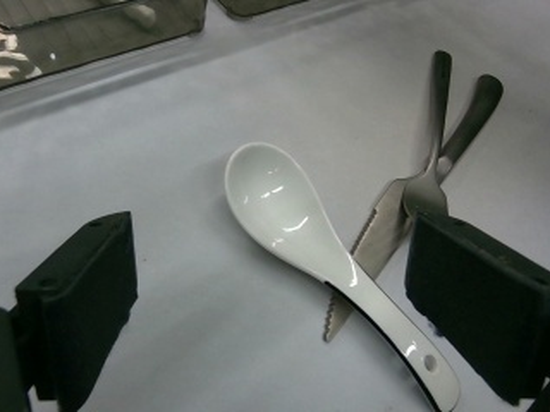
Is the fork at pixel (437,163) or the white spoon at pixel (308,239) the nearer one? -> white spoon
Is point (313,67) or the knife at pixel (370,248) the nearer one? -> knife at pixel (370,248)
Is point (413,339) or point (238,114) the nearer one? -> point (413,339)
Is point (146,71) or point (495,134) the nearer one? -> point (146,71)
